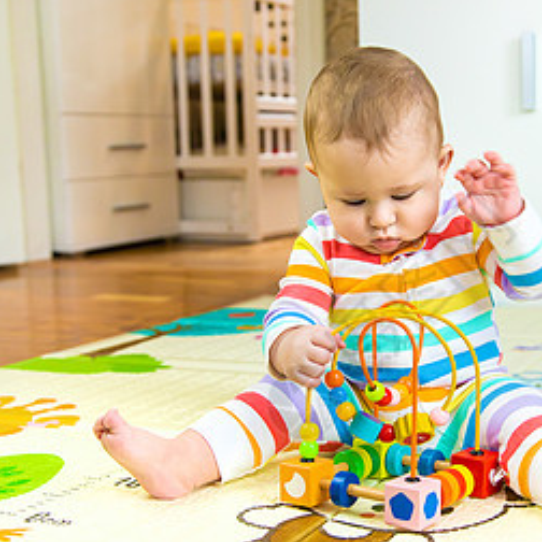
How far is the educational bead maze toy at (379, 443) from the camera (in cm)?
90.6
